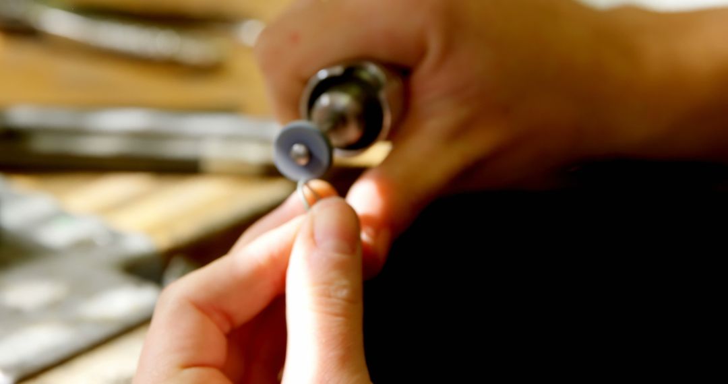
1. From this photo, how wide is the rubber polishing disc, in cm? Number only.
2.0
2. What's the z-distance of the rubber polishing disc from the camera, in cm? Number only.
33.1
